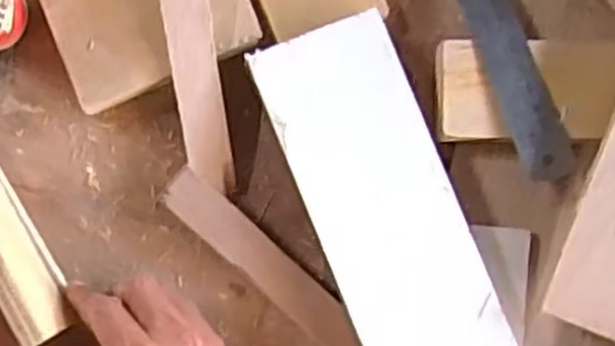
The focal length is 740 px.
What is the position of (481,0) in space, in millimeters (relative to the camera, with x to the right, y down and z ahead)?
(88, -88, 415)

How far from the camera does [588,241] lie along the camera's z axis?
1.260 ft

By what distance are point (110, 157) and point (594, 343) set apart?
0.898 ft

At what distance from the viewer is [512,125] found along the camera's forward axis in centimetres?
40.1

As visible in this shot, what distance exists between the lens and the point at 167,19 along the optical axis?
1.249 feet

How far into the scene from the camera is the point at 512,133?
40.2 cm

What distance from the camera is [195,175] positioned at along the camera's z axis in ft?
1.273

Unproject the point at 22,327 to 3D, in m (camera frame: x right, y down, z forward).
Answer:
(-0.128, 0.069, 0.316)

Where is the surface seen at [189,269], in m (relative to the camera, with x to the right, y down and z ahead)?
(-0.064, 0.052, 0.393)

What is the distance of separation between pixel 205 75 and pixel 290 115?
49 millimetres

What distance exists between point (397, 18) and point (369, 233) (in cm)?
12.3

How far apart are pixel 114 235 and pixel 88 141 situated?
0.054 metres

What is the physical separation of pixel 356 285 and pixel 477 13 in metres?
0.156

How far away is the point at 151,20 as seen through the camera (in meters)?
0.389

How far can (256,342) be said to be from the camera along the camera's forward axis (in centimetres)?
39.1

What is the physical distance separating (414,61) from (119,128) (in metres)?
0.164

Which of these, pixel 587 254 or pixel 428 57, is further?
pixel 428 57

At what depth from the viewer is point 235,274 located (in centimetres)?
39.6

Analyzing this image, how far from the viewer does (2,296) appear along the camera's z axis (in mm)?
316
